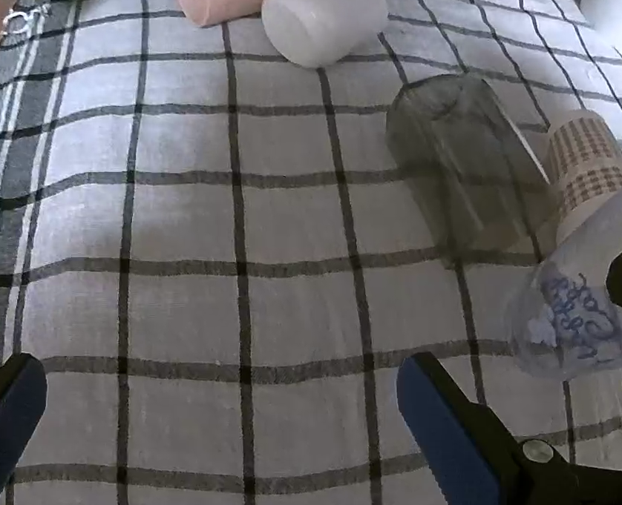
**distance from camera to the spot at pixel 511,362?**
About 23.1 cm

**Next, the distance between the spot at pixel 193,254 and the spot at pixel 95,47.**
About 19.1 cm

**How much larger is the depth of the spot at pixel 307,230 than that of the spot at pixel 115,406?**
About 5.2 cm

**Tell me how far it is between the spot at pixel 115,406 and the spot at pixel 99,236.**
About 9.3 cm

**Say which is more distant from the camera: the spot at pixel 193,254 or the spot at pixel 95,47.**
The spot at pixel 95,47

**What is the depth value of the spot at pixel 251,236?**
About 24.0 cm

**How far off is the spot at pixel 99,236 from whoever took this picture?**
About 22.8 cm

